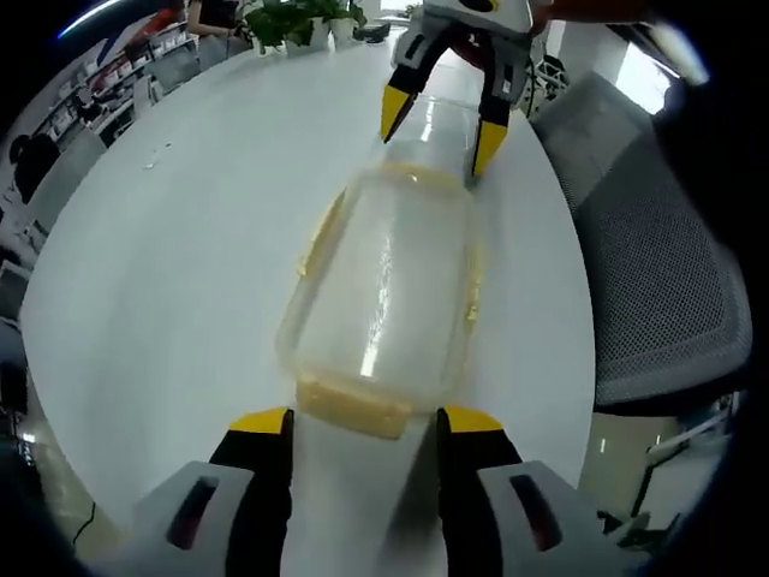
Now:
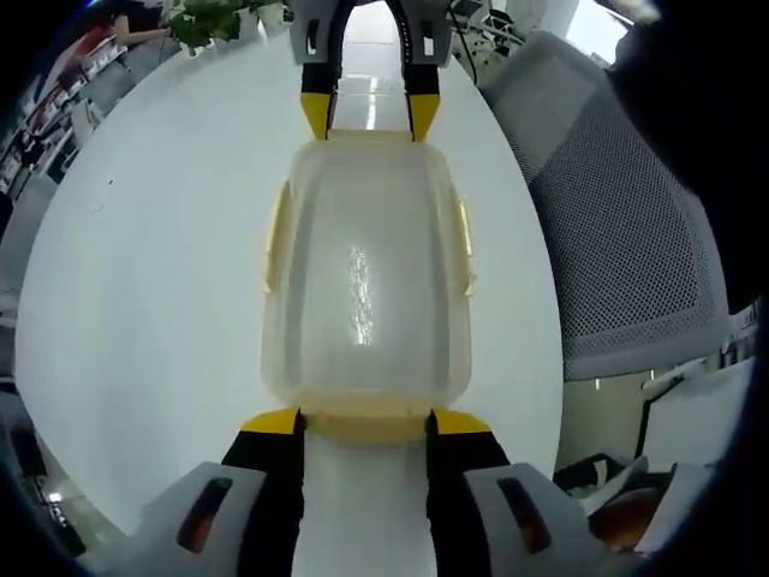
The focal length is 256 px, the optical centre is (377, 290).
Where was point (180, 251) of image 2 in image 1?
[227, 210]
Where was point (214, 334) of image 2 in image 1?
[242, 290]
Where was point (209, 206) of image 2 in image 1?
[265, 176]
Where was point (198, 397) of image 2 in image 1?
[205, 351]
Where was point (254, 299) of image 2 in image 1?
[294, 264]
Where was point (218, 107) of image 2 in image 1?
[285, 98]
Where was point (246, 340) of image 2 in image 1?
[276, 302]
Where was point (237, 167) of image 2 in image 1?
[299, 149]
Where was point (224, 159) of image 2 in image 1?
[287, 140]
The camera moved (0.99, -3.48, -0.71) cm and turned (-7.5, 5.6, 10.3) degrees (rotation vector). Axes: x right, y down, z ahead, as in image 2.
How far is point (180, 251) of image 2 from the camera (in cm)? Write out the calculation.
Same point in image 1: (227, 210)
Lens distortion: too large to triangulate
Estimated depth ≈ 17.9 cm
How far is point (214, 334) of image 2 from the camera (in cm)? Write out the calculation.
Same point in image 1: (242, 290)
Lens distortion: too large to triangulate
Estimated depth ≈ 16.0 cm
